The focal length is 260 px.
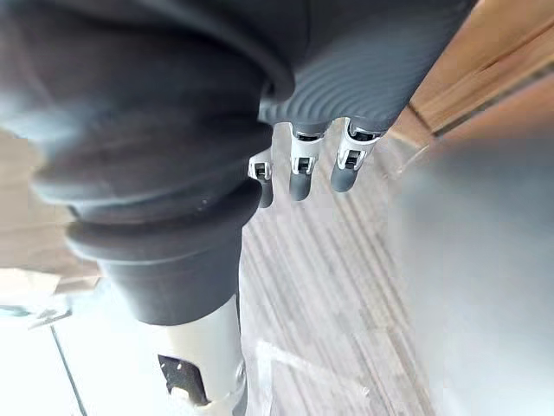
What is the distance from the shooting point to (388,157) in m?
0.585

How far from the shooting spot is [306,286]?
798mm

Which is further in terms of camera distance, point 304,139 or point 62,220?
point 62,220

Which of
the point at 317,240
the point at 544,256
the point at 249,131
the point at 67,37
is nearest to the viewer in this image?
the point at 67,37

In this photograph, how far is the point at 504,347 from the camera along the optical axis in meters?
0.145

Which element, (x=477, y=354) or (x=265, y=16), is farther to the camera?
(x=477, y=354)

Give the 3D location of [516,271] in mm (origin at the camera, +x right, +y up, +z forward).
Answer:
(135, -29, 141)

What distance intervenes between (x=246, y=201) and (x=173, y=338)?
3.9 centimetres

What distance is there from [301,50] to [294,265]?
769 mm

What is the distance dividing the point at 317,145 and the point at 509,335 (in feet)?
0.494

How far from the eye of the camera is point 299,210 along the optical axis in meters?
0.739

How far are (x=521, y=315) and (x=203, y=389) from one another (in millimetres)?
165

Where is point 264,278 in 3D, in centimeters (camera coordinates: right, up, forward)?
(-1.9, -20.5, 89.0)

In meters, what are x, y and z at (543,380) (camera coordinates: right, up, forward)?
(0.137, -0.081, 0.125)

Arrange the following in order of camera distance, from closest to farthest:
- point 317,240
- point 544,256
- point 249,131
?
point 249,131, point 544,256, point 317,240

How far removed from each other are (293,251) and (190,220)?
2.456 ft

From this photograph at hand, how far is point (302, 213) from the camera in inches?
29.04

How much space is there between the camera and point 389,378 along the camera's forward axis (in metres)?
0.723

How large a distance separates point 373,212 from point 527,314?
0.514 metres

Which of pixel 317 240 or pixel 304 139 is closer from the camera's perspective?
pixel 304 139

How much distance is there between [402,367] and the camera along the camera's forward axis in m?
0.693

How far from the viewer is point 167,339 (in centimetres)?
6.5

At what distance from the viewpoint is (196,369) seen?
0.230 ft
